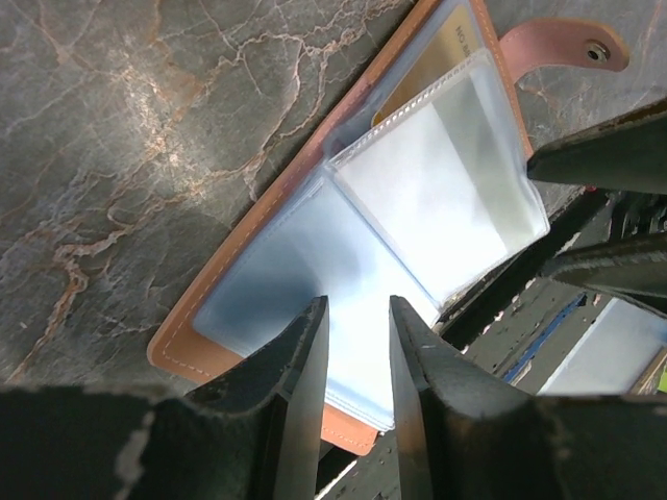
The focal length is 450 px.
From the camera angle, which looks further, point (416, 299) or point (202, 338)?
point (416, 299)

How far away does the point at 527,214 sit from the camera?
176 mm

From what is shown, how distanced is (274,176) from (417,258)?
0.066 m

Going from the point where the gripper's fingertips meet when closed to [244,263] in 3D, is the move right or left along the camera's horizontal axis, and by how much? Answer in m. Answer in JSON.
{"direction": "left", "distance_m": 0.033}

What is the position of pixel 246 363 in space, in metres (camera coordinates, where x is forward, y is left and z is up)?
(0.093, 0.017, -0.023)

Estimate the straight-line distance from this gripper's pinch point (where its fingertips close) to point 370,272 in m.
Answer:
0.015

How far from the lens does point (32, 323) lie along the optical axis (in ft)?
0.343

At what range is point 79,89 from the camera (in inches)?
3.78

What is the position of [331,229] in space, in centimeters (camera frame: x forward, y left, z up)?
(14.3, 0.0, 0.6)

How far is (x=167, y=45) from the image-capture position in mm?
103

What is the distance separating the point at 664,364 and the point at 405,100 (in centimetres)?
71.8

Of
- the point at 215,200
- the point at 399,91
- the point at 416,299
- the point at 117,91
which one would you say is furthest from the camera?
the point at 416,299

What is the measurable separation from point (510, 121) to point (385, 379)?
11.5 centimetres

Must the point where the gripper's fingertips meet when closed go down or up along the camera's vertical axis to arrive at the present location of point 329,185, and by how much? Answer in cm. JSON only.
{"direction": "up", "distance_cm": 3.8}

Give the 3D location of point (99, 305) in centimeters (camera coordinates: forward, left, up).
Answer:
(11.2, 5.6, -1.3)

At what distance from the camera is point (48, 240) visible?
0.101 m

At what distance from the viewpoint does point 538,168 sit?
148 millimetres

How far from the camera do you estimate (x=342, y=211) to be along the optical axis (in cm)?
14.3

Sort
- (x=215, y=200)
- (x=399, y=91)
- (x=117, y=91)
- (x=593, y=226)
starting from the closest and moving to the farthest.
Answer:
1. (x=117, y=91)
2. (x=215, y=200)
3. (x=399, y=91)
4. (x=593, y=226)

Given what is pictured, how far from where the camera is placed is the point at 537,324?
0.962ft

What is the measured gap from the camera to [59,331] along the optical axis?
0.109 meters

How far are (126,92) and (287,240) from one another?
0.056 metres

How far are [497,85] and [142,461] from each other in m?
0.172

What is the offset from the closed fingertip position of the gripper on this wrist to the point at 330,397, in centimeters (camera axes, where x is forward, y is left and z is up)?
(1.5, 0.9, -3.5)

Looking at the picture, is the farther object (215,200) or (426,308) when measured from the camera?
(426,308)

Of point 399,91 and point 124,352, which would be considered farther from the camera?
point 399,91

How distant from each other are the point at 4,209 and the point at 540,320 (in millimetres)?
292
